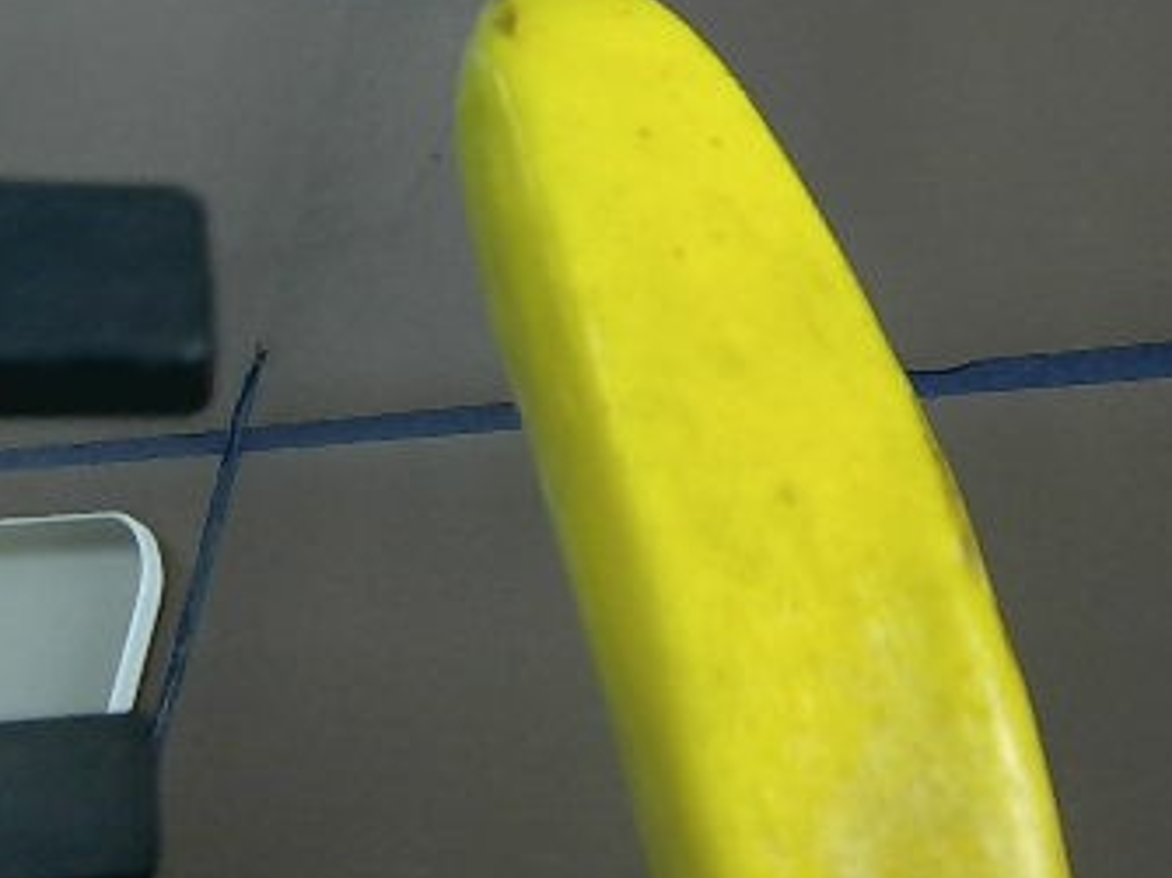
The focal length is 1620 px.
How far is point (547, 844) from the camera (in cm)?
47.5
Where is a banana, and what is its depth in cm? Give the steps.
Pixel: (834, 767)
Edges: (582, 614), (963, 509)
Apparent size = sqrt((963 - 582)**2 + (614 - 509)**2) = 395 px
Actual size ~ 3.4 cm
Distance from the camera = focal length * actual size / apparent size = 1620 * 3.4 / 395 = 13.9 cm
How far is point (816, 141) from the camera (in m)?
0.523
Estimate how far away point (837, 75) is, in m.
0.529
